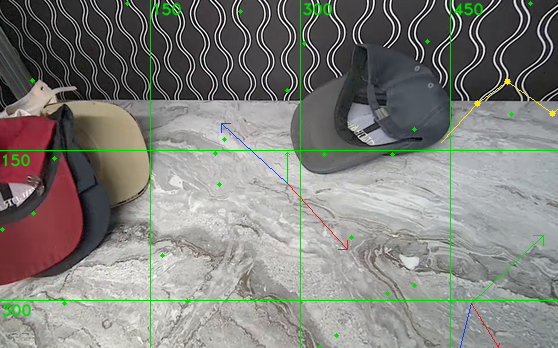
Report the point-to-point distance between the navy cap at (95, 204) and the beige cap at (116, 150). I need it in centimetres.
11.9 cm
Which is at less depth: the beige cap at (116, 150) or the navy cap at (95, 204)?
the navy cap
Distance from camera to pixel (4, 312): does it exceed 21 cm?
yes
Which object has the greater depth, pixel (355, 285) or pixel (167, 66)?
pixel (167, 66)
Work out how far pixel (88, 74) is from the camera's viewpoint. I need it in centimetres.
77.5 cm
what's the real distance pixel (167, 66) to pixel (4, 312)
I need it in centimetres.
51.2 cm
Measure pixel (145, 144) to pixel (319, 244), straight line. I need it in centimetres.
33.6 cm
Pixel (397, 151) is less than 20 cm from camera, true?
no
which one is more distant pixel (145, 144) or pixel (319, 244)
pixel (145, 144)
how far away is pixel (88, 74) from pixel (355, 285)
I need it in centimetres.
72.5 cm
